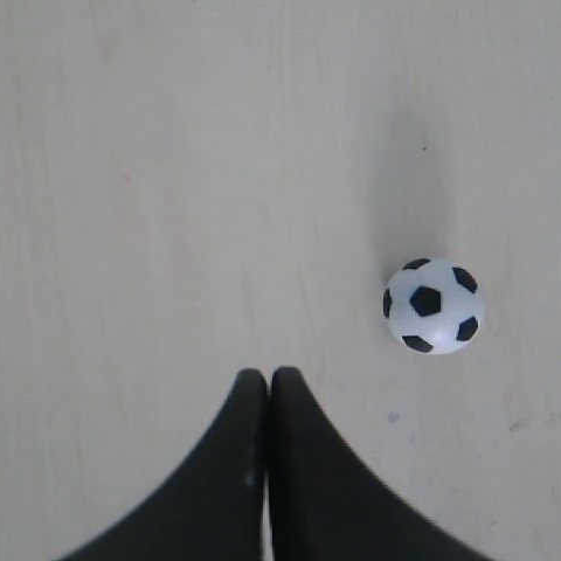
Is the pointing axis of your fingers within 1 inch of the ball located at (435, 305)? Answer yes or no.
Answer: No
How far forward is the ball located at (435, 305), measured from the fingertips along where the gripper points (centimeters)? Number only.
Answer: 7.7
